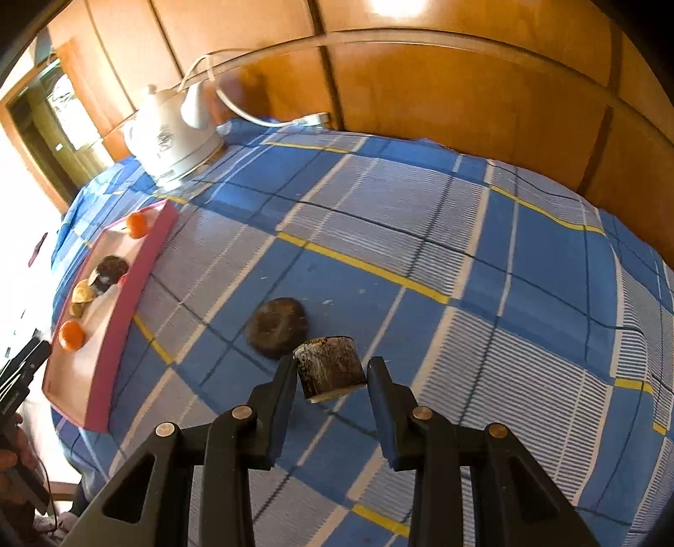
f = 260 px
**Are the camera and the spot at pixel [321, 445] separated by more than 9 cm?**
yes

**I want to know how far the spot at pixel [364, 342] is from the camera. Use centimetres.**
17.3 cm

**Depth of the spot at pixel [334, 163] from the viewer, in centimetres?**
30.1 cm

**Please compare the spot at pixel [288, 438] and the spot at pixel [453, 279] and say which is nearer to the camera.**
the spot at pixel [288, 438]

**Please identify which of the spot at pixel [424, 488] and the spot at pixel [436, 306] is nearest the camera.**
the spot at pixel [424, 488]

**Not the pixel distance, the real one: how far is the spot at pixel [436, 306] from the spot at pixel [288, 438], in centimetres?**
13.7 cm

